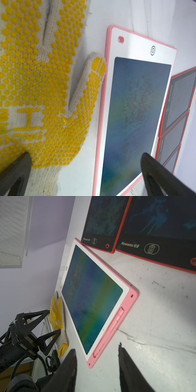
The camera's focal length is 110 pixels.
Looking at this photo, what's the depth of the dotted glove at x=9, y=76?
A) 2.0 centimeters
B) 12.2 centimeters
C) 6.7 centimeters
D) 3.7 centimeters
Answer:
C) 6.7 centimeters
Say the move that gets the fingers lined up with the dotted glove at x=9, y=76.
A) 4.8 centimeters right / 6.8 centimeters up
B) 4.8 centimeters left / 6.8 centimeters down
C) 4.8 centimeters left / 6.8 centimeters up
D) 4.8 centimeters right / 6.8 centimeters down
Answer:
C) 4.8 centimeters left / 6.8 centimeters up
